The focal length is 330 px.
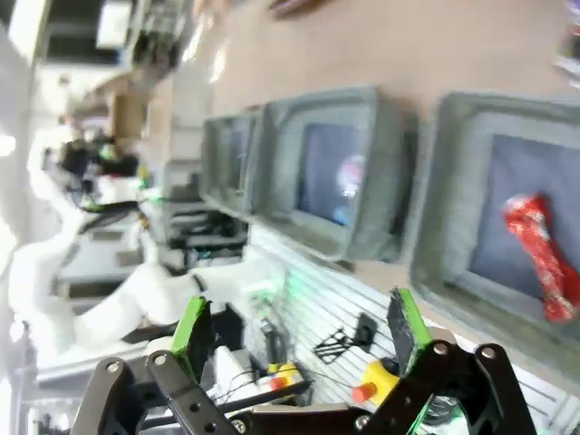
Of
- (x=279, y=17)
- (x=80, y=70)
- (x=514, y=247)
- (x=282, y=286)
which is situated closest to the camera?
(x=514, y=247)

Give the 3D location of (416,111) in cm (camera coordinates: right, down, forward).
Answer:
(17.1, -15.2, 40.9)

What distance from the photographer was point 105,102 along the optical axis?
324.9 cm

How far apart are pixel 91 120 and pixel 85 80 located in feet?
4.046

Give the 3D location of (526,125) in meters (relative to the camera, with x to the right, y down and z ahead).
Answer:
(0.250, -0.105, 0.277)

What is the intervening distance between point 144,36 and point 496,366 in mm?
4468

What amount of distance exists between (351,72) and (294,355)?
2.541 feet

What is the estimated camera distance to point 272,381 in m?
0.954

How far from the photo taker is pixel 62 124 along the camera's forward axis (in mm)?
3195

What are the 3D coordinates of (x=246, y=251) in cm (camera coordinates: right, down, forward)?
(-15.0, 9.4, 112.9)

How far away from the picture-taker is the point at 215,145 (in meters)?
0.860

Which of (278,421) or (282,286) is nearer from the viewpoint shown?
(278,421)

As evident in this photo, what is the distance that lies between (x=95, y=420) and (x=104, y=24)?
4782 millimetres

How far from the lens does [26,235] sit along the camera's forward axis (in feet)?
10.446

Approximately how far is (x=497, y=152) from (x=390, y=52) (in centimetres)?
23.1

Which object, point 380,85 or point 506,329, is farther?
point 380,85

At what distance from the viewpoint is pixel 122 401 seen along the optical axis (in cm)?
8.6

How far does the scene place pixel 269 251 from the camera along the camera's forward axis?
3.305 ft

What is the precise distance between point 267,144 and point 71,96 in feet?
14.217

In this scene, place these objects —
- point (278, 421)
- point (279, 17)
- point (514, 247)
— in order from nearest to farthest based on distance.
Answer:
point (278, 421) < point (514, 247) < point (279, 17)

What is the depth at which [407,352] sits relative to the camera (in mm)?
112

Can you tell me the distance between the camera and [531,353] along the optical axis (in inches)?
9.18

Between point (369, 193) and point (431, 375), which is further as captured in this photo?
point (369, 193)
